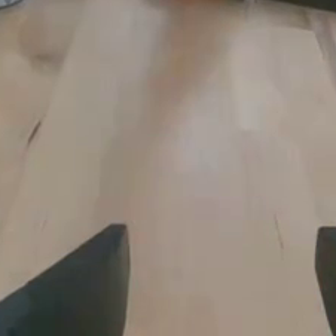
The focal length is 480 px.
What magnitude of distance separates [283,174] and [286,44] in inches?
7.65

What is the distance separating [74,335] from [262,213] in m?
0.253

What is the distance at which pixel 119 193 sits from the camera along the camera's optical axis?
0.998 ft

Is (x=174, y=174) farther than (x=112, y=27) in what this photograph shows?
No

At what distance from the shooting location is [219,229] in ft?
0.977

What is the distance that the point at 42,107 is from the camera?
349mm

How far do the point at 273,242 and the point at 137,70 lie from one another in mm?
189

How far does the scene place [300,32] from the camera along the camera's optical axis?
0.508 m

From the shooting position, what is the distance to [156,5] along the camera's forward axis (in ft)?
1.616

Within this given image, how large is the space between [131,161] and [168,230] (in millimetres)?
61

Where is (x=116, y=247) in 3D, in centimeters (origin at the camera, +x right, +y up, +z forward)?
(-1.0, -1.6, 9.6)

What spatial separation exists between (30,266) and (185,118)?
16.9 centimetres

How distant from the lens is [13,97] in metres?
0.351

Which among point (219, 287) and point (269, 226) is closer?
point (219, 287)

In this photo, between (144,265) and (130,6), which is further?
(130,6)

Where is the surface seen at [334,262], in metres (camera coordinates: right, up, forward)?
(0.033, -0.019, 0.094)

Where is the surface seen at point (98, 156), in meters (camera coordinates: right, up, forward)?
(-0.046, 0.007, 0.324)

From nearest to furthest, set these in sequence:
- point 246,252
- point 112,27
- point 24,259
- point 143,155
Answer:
point 24,259 → point 246,252 → point 143,155 → point 112,27

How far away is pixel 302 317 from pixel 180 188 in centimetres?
10.9

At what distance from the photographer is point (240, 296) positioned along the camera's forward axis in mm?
267

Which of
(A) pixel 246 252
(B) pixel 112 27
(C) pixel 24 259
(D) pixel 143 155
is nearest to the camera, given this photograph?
(C) pixel 24 259

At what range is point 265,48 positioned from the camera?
0.469 metres

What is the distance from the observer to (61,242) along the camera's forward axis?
27.0cm
